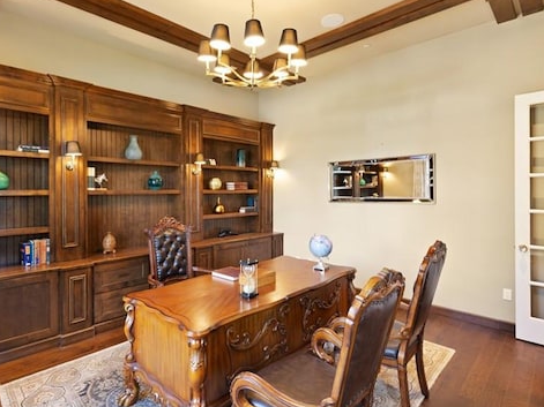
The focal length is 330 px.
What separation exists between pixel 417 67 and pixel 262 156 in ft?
8.47

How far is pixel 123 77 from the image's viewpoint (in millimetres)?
4128

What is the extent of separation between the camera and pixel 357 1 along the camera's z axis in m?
3.20

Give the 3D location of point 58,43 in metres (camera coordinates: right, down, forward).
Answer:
(-2.35, -1.76, 3.55)

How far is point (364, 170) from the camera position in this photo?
462 centimetres

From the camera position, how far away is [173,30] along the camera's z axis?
3.60m

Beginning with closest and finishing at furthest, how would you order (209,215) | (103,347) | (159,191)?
(103,347) < (159,191) < (209,215)

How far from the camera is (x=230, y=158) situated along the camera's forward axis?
554 cm

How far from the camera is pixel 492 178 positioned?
12.1ft

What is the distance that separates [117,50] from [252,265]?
3.47 meters

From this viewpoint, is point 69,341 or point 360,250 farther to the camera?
point 360,250

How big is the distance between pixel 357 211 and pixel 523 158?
6.35 feet

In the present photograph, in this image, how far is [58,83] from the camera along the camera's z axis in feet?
10.7

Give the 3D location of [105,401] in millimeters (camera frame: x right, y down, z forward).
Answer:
(-1154, 1375, 2270)

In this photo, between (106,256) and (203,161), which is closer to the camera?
(106,256)

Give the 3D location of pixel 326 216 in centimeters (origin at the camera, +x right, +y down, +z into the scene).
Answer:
(81, 19, 507)

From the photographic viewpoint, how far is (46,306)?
9.98 feet

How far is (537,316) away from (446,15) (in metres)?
3.13

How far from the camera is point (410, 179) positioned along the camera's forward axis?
421 cm

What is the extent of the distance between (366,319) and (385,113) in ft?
12.1

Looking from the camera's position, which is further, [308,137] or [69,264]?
[308,137]

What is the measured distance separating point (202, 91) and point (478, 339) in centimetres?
472

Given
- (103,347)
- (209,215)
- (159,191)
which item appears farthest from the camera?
(209,215)
